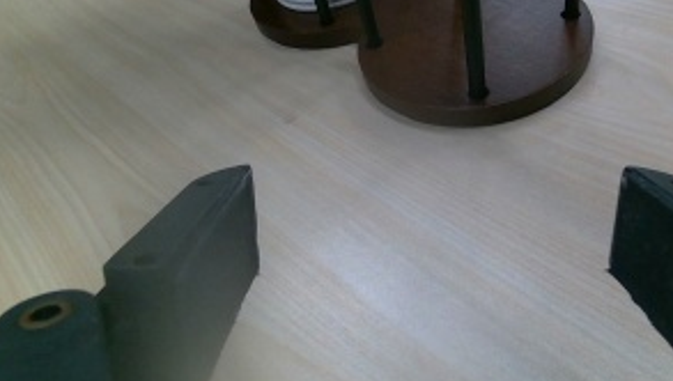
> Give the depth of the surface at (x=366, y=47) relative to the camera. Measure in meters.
Depth: 0.238 m.
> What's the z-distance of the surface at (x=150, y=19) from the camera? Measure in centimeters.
Somewhere near 34.0 cm.
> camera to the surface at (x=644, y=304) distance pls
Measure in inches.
Looks like 3.4 in.
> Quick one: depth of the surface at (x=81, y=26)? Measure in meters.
It's 0.362 m away.
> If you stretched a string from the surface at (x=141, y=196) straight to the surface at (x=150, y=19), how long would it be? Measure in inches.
About 6.5 in apart.
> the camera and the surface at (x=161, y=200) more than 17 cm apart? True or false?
True
